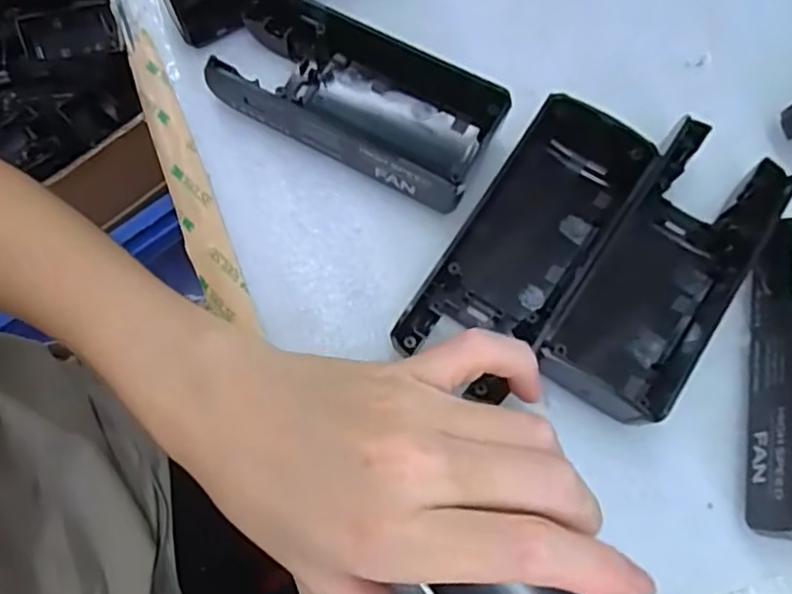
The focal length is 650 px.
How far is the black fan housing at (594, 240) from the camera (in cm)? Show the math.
Edges: (694, 119), (548, 378)
Physical size ≈ 10.4 cm
Size in pixels = √((694 − 548)² + (378 − 119)²) = 297 px
Depth = focal length × physical size ÷ size in pixels = 650 × 10.4 ÷ 297 = 22.8 cm
